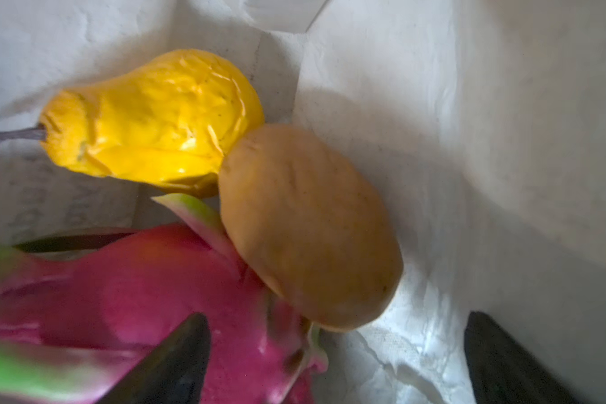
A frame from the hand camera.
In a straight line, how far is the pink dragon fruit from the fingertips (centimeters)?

8.4cm

